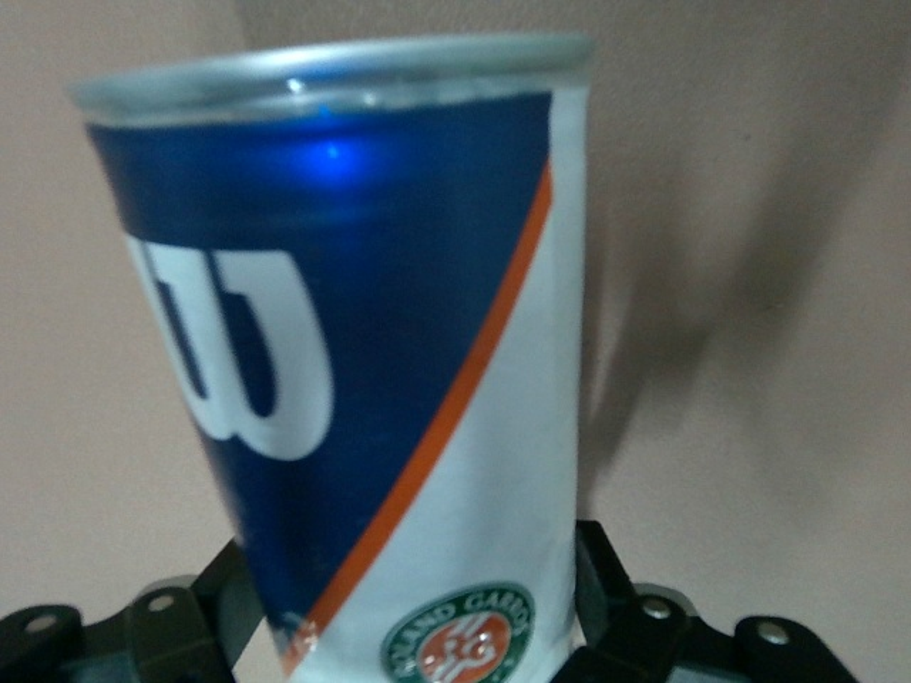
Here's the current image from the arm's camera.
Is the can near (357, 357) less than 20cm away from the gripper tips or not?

yes

